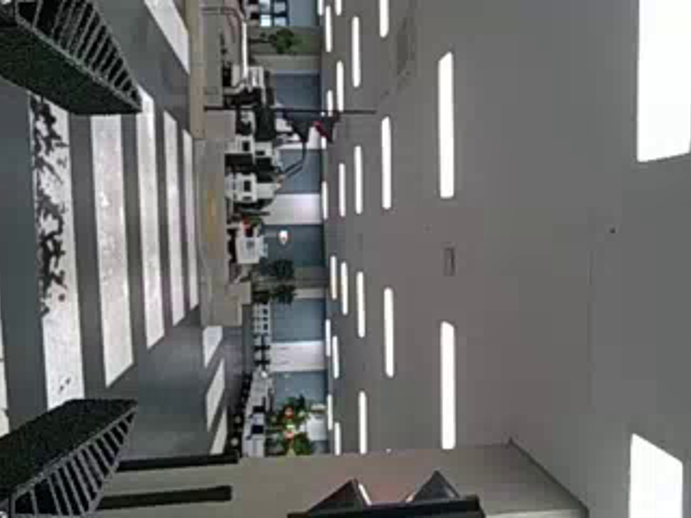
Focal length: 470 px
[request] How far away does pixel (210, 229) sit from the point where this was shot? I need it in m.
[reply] Looks like 7.150 m.
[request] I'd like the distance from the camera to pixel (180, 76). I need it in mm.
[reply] Maybe 5635 mm.
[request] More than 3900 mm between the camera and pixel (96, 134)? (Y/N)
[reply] N
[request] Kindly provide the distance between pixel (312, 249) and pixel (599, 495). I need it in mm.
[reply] They're about 14329 mm apart.
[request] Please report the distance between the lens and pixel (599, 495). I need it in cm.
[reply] About 239.9 cm.
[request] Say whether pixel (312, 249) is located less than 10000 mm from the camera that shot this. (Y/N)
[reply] N
